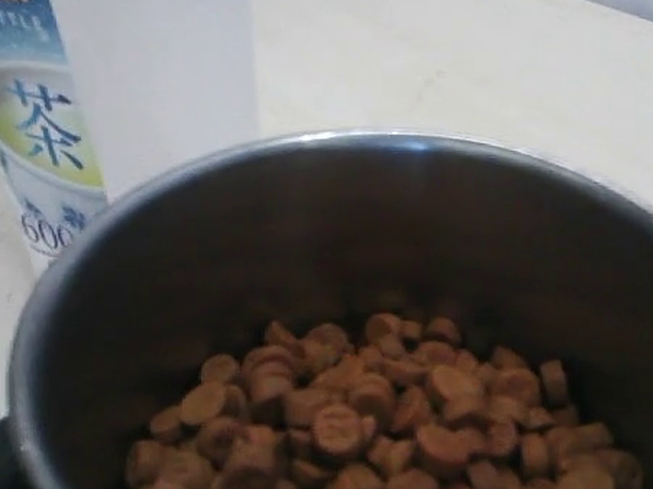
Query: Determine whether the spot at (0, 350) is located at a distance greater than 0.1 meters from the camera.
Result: yes
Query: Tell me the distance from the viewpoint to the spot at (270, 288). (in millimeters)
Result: Depth: 134 millimeters.
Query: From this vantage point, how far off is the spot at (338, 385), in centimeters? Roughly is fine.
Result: Estimated at 10 centimeters.
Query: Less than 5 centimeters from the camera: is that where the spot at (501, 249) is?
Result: no
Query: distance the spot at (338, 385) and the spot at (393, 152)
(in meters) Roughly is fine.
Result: 0.04 meters
